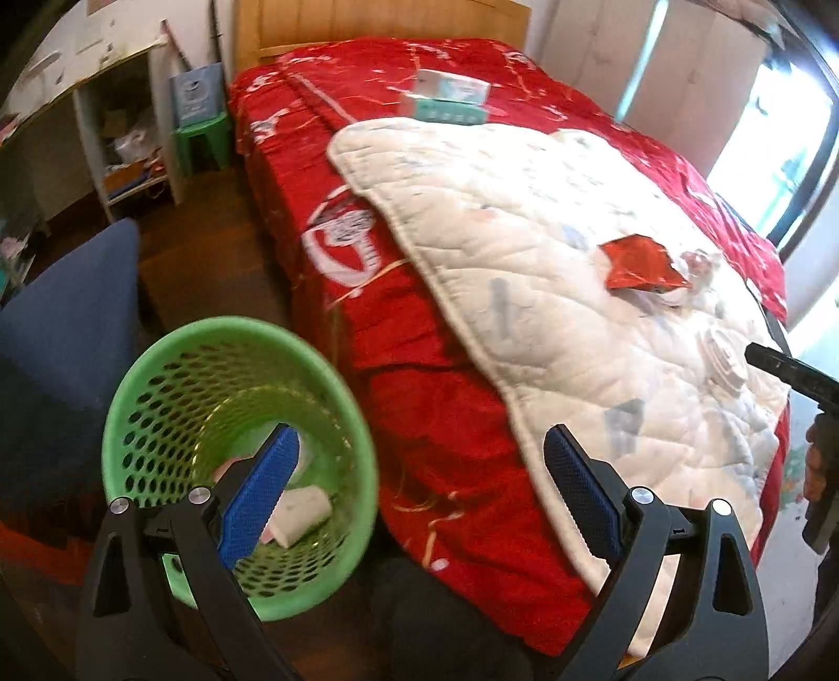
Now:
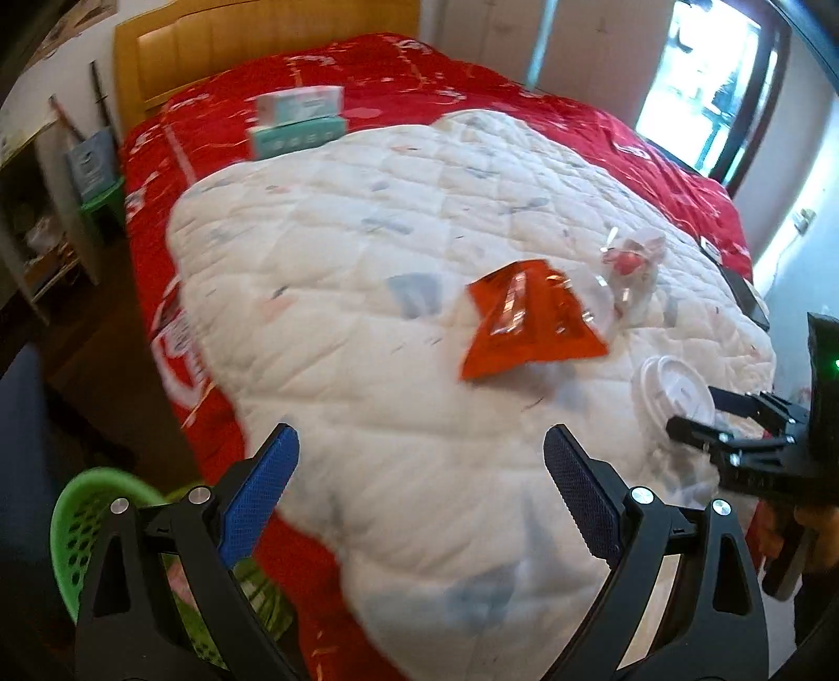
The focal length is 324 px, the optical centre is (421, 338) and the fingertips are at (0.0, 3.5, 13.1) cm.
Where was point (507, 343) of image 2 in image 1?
[632, 274]
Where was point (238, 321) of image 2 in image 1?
[449, 216]
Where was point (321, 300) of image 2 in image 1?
[517, 220]
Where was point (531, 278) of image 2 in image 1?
[645, 244]
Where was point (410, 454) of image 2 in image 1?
[586, 316]
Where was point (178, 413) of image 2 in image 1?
[333, 290]
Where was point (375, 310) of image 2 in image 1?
[553, 236]
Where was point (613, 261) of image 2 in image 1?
[686, 258]
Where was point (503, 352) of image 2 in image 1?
[630, 279]
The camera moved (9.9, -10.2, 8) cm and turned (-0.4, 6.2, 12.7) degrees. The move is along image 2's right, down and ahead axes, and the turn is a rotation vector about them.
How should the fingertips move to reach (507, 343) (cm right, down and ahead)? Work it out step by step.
Same point in image 1: (632, 274)
Lens distortion: too large to triangulate
Estimated depth ≈ 18.3 cm
Right of the camera = (x − centre x) × depth / focal length = (507 − 421) × 18.3 / 324 = 4.9 cm
Down from the camera = (y − centre y) × depth / focal length = (343 − 338) × 18.3 / 324 = 0.3 cm
Offset = (right, down, depth) − fingertips = (4.9, 0.3, 18.3) − (0.0, 3.5, 13.1) = (4.9, -3.2, 5.2) cm
Is that point where the fingertips would close? no
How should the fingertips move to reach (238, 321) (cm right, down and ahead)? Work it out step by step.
Same point in image 1: (449, 216)
Lens distortion: too large to triangulate
Estimated depth ≈ 20.1 cm
Right of the camera ≈ -12.8 cm
Down from the camera ≈ -1.2 cm
Offset = (right, down, depth) − fingertips = (-12.8, -1.2, 20.1) − (0.0, 3.5, 13.1) = (-12.8, -4.7, 7.0) cm
Is that point where the fingertips would close? no
